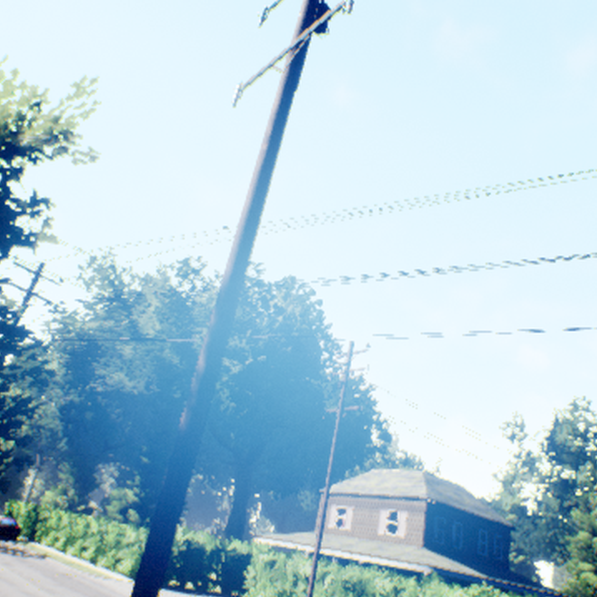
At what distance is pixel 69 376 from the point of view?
76.9m

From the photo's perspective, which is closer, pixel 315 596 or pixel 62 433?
pixel 315 596

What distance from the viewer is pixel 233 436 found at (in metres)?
58.4

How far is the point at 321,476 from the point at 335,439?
158ft

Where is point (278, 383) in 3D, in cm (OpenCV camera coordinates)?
(-225, 1019, 6215)

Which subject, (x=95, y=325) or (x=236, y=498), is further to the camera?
(x=95, y=325)

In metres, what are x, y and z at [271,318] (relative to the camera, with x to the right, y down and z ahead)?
(-3.59, 3.08, 74.14)

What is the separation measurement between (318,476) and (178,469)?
65756mm

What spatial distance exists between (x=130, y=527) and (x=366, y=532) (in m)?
15.9

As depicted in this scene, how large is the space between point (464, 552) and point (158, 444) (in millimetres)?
42618

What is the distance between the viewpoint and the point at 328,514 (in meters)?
39.6

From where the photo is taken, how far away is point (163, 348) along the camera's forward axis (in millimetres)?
68802

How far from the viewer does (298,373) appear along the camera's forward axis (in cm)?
6556

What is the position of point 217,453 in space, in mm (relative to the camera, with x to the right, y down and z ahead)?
(-11654, 22630, 76566)

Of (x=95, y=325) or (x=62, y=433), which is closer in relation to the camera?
(x=62, y=433)

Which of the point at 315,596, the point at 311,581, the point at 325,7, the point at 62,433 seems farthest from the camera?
the point at 62,433

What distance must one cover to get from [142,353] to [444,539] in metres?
44.0

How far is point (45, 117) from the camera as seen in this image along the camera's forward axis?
598 centimetres

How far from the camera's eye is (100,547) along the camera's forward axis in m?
36.6

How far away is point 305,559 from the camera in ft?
72.4

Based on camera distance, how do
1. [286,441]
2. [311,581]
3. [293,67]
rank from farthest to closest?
[286,441], [311,581], [293,67]

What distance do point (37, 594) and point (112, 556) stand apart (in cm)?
1702

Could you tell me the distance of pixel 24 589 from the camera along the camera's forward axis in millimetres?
21246
